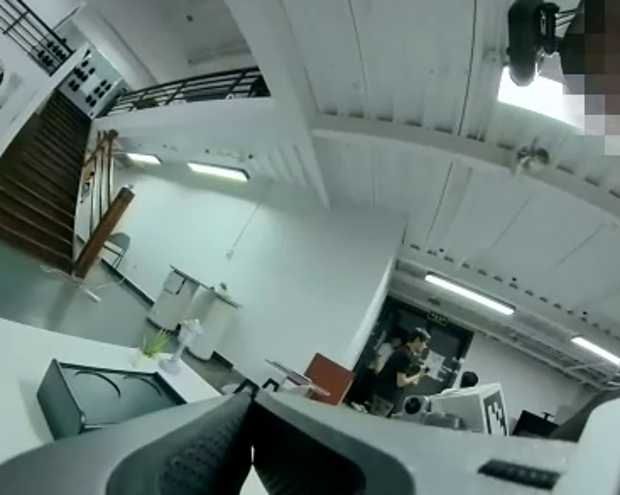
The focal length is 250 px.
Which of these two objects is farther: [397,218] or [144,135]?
[144,135]

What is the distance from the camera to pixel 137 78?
5.430 m

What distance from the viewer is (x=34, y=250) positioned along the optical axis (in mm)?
1731

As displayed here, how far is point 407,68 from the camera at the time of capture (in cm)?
157.4

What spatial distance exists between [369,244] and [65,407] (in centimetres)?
308.2

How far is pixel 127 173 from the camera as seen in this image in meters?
4.654

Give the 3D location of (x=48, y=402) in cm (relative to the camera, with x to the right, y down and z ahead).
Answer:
(-36.1, 22.3, 20.0)

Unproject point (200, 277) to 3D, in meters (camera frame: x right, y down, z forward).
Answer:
(-1.511, 0.416, 3.287)

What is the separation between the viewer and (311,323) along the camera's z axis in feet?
9.245

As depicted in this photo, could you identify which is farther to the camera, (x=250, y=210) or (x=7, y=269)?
(x=250, y=210)

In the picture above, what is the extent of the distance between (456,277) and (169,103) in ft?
16.988

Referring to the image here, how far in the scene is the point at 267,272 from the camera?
3.159 m

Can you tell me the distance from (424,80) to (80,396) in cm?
222.6

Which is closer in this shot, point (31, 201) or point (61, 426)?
point (61, 426)

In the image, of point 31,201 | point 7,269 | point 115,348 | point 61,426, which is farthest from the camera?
point 31,201

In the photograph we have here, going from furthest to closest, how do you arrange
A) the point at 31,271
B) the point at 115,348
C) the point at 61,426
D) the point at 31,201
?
the point at 31,201
the point at 31,271
the point at 115,348
the point at 61,426

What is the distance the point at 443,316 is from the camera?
4713mm

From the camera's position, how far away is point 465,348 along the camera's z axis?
450.6 cm

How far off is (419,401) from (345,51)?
2.088m

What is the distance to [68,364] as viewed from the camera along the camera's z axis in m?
0.253

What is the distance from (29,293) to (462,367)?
6.269 m

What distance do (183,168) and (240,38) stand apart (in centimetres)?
352.7

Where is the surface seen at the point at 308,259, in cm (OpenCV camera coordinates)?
(-1.7, 14.3, 313.8)
